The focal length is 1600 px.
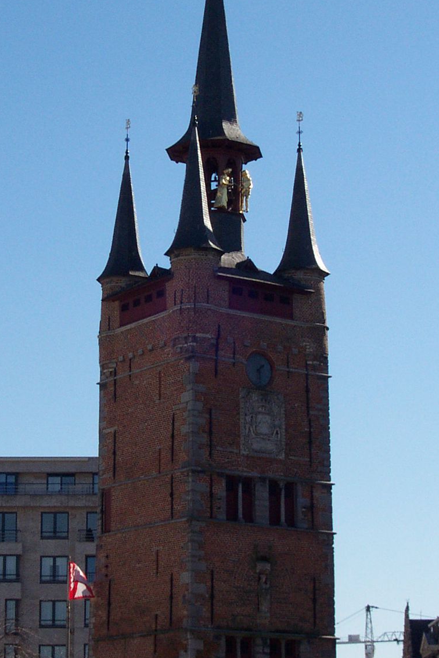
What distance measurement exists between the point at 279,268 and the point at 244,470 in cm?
837

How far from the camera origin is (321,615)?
178 feet

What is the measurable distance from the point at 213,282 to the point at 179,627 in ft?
38.3

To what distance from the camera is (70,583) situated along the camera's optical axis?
55.5 metres

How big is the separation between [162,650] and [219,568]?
3.17 m

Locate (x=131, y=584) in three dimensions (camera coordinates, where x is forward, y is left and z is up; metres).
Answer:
(53.94, 2.96, -8.59)

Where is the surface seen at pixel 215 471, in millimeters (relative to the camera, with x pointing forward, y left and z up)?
(52671, 124, -4690)

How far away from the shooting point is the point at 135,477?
181ft

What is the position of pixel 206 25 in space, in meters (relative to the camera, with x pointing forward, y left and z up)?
(62.24, 0.51, 11.83)

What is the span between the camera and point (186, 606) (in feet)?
168

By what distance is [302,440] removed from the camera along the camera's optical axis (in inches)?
2186

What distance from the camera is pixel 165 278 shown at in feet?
181

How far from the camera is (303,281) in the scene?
57412mm

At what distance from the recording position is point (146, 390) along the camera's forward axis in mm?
55283

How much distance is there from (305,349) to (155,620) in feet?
35.9

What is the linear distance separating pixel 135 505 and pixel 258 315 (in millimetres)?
7788

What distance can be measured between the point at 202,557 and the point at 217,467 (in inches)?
121

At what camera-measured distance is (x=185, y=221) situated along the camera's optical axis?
181ft
